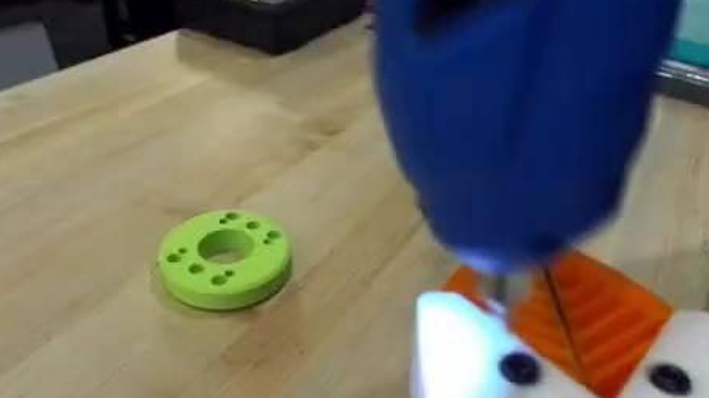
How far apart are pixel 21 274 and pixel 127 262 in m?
0.066

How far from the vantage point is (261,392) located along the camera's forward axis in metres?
0.330

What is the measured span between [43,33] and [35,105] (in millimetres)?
1238

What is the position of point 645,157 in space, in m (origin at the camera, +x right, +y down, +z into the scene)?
(0.309, -0.045, 0.596)

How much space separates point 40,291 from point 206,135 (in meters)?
0.227

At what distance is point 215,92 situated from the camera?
0.644 m

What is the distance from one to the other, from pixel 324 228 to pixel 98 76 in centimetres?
35.7

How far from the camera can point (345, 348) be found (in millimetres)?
360

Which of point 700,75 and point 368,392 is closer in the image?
point 368,392

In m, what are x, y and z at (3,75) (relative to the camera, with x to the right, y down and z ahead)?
(-0.886, -0.312, 1.540)

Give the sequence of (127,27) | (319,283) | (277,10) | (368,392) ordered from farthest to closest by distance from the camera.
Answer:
(127,27) → (277,10) → (319,283) → (368,392)

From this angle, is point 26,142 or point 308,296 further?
point 26,142

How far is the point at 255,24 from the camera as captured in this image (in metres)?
0.727

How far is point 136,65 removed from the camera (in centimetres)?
68.6

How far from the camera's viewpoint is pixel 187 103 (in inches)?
24.33

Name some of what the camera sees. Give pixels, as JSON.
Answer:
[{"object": "orange ribbed wedge", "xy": [610, 324]}]

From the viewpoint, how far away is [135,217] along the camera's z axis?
0.457 metres

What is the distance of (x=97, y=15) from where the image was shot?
10.074 ft
